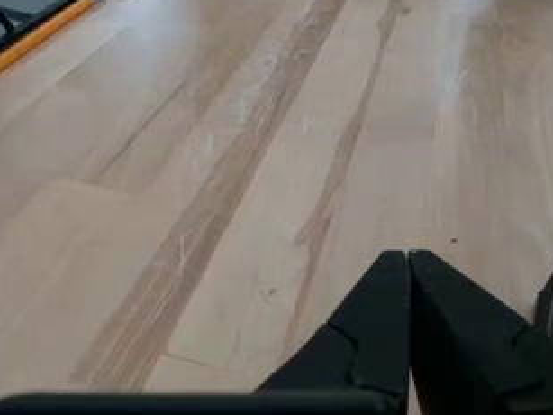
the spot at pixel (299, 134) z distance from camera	35 centimeters.
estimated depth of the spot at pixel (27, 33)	41 centimeters.
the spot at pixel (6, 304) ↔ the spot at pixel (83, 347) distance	4 centimeters.
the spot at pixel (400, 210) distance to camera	31 centimeters.
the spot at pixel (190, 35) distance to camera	43 centimeters.
